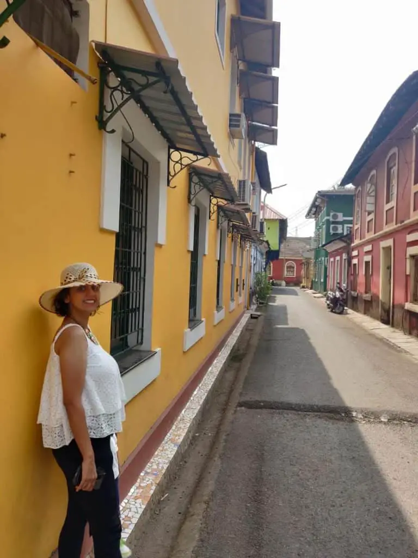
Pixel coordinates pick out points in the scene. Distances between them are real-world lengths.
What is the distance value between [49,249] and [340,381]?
228 inches

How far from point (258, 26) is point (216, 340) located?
6.11 m

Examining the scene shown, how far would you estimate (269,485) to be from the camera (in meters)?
3.53

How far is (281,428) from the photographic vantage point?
479cm

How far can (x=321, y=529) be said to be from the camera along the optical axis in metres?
2.91

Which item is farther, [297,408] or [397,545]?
[297,408]

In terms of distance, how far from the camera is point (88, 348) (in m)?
1.93

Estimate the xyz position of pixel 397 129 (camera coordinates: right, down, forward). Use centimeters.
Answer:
(538, -426, 1236)

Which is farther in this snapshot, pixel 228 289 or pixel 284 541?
pixel 228 289

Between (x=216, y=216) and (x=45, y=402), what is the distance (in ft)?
19.3

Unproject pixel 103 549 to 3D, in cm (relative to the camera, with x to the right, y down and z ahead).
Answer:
(-48, 123, 196)

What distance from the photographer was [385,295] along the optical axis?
14297 mm

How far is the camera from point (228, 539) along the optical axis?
9.27 feet

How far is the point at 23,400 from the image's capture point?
1856 millimetres

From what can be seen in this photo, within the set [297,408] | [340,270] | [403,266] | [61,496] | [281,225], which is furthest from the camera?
[281,225]

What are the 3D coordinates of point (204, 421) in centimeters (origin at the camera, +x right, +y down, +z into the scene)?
(-5, 165, 502)

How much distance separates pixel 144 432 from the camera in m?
3.60

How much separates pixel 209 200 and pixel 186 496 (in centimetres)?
424

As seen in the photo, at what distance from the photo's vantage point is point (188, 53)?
4.73 meters

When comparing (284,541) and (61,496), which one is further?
(284,541)

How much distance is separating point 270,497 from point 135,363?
1.47 meters

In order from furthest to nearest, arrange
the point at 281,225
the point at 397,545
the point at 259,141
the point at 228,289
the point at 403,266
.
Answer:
the point at 281,225
the point at 259,141
the point at 403,266
the point at 228,289
the point at 397,545

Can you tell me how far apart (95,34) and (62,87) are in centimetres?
62
